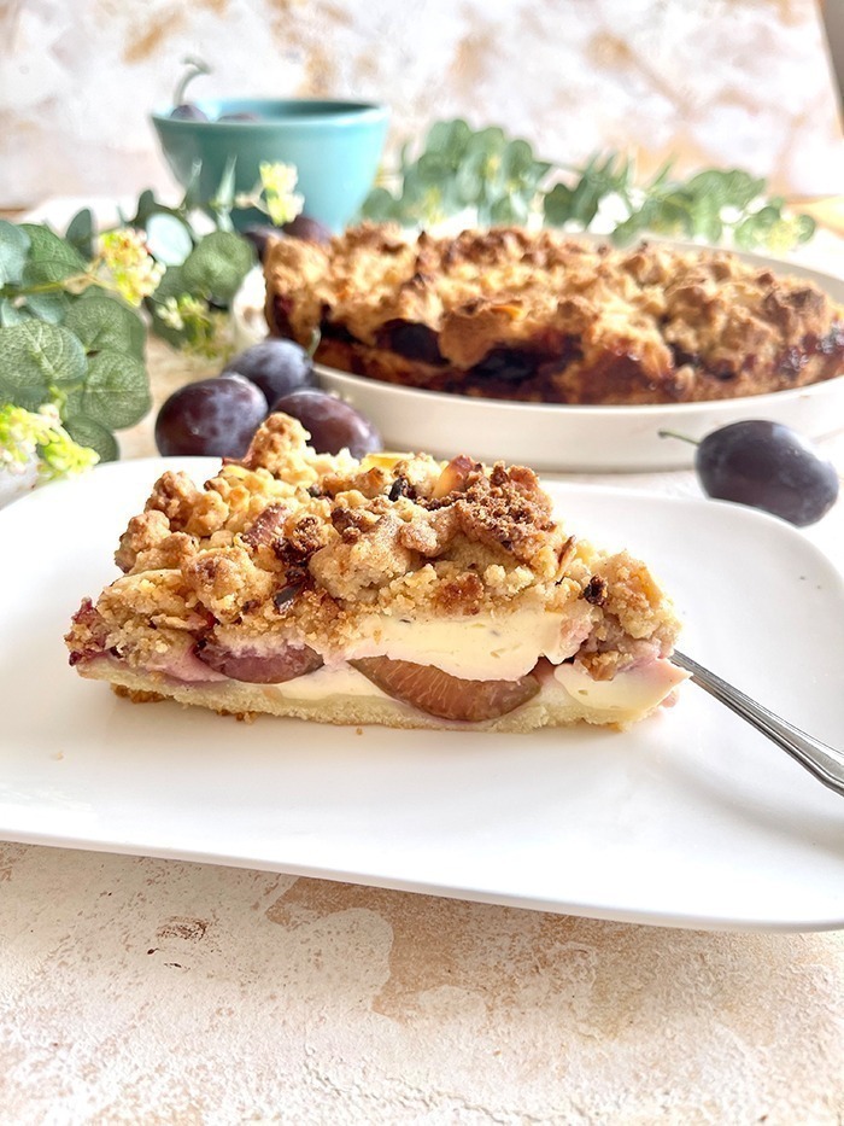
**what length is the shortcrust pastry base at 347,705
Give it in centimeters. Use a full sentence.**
From one end to the other, the shortcrust pastry base at 347,705 is roughly 12.8cm.

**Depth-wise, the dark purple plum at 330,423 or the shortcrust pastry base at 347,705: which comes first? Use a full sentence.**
The nearer to the camera, of the dark purple plum at 330,423 and the shortcrust pastry base at 347,705, is the shortcrust pastry base.

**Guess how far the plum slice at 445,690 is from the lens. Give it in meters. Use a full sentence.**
In camera coordinates, the plum slice at 445,690 has a depth of 0.367m.

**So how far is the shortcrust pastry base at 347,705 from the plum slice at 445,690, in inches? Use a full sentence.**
Between the shortcrust pastry base at 347,705 and the plum slice at 445,690, the distance is 0.9in.

